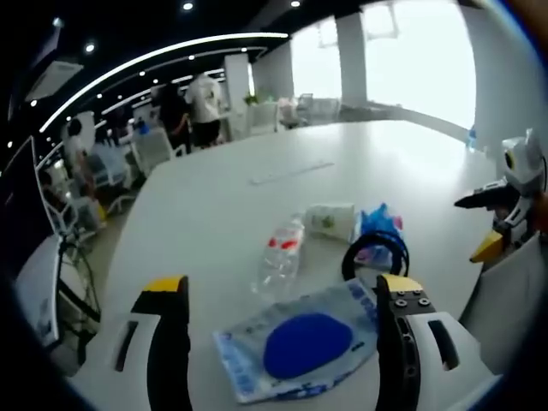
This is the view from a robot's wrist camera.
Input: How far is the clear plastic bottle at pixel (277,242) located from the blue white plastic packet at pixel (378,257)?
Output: ~16.3 cm.
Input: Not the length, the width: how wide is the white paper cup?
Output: ~5.5 cm.
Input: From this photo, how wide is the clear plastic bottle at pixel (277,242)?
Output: ~5.3 cm.
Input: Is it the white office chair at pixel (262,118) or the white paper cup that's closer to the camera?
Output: The white paper cup.
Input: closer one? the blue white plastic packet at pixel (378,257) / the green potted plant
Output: The blue white plastic packet.
